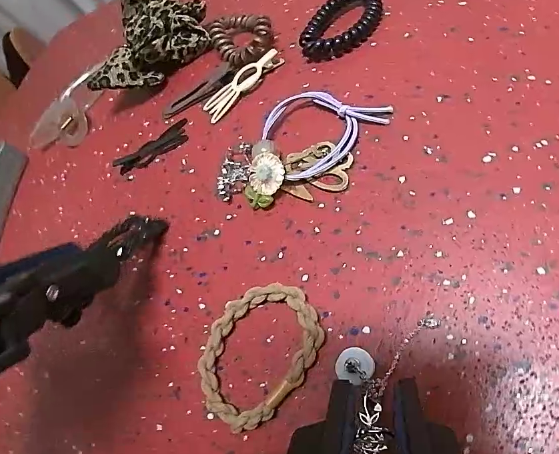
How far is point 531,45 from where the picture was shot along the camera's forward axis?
170mm

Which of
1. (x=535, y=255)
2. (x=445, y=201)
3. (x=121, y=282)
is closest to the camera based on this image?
(x=535, y=255)

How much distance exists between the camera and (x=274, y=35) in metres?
0.252

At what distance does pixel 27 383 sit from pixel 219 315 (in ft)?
0.567

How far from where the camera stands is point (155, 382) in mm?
180

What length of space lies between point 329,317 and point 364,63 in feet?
0.446

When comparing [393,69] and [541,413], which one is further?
[393,69]

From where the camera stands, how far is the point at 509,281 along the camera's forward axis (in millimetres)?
130

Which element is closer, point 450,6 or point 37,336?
point 450,6

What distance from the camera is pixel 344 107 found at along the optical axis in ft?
0.619

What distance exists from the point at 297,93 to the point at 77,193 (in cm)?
17.6

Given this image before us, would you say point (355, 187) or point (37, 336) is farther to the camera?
point (37, 336)

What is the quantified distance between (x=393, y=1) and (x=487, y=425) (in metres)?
0.238

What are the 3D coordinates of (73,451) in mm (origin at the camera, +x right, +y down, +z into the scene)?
(-127, 119, 190)

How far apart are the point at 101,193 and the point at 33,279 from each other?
139 millimetres

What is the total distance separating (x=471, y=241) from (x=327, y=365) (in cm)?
7.2

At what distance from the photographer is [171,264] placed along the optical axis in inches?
8.00

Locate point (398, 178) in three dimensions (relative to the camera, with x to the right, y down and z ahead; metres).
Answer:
(0.049, -0.021, 0.168)

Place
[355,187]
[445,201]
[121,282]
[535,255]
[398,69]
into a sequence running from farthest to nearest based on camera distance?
[121,282] > [398,69] > [355,187] > [445,201] > [535,255]

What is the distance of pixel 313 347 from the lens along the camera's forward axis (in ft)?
0.488

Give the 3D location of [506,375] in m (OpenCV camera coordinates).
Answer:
(0.076, 0.050, 0.117)

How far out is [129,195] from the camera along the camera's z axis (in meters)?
0.244

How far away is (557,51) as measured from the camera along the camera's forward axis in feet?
0.535
